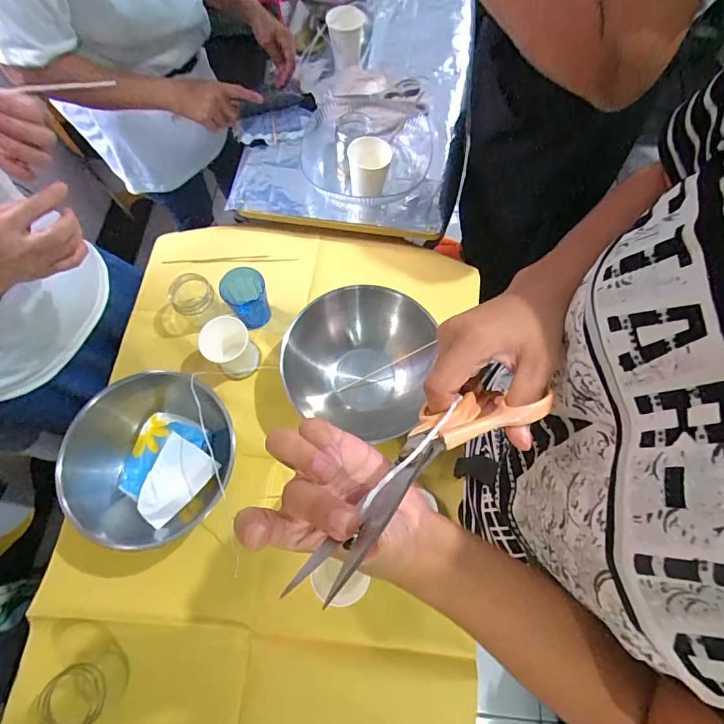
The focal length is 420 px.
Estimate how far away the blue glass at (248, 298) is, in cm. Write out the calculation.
Edges: (228, 271), (269, 321)
Actual size ~ 10.7 cm
Apparent size = sqrt((269 - 228)**2 + (321 - 271)**2) = 65 px
Distance = focal length * actual size / apparent size = 420 * 10.7 / 65 = 69.1 cm
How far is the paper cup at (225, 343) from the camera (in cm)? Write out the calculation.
Edges: (206, 323), (255, 371)
Actual size ~ 11.0 cm
Apparent size = sqrt((255 - 206)**2 + (371 - 323)**2) = 69 px
Distance = focal length * actual size / apparent size = 420 * 11.0 / 69 = 67.0 cm
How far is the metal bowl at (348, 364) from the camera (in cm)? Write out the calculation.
Edges: (369, 284), (369, 442)
Actual size ~ 24.9 cm
Apparent size = 442 - 284 = 158 px
Distance = focal length * actual size / apparent size = 420 * 24.9 / 158 = 66.2 cm
